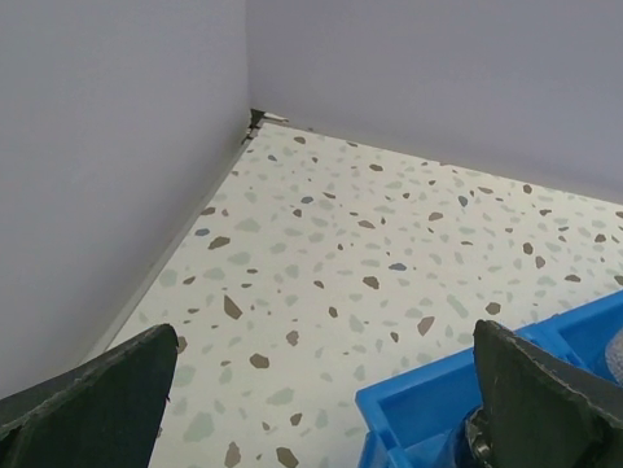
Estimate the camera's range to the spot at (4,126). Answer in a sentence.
The spot at (4,126) lies at roughly 14 in from the camera.
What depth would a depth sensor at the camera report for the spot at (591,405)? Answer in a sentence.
Seen from the camera, the spot at (591,405) lies at a depth of 3 in.
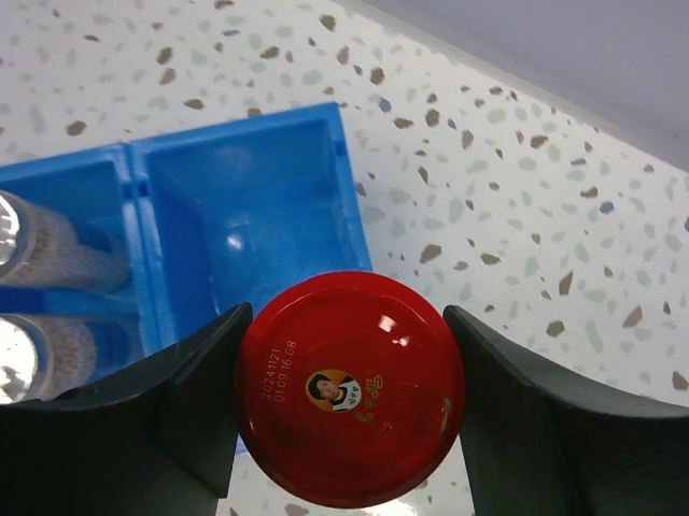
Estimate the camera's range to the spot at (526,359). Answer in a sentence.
The spot at (526,359) lies at roughly 4 in from the camera.
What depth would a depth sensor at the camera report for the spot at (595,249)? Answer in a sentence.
Seen from the camera, the spot at (595,249) lies at a depth of 16 in.
